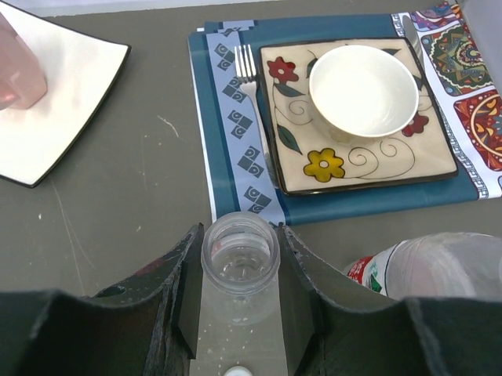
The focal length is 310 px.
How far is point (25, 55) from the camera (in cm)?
33.6
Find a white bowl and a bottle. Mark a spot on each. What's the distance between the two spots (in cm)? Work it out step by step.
White bowl: pixel (363, 89), depth: about 35.6 cm
Bottle: pixel (447, 264), depth: about 16.8 cm
Difference in the image plane: about 16.0 cm
Depth difference = 35.6 - 16.8 = 18.8 cm
Distance = sqrt(difference in the image plane^2 + depth difference^2) = sqrt(16.0^2 + 18.8^2) = 24.7 cm
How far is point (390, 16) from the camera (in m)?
0.459
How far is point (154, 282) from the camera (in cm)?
8.2
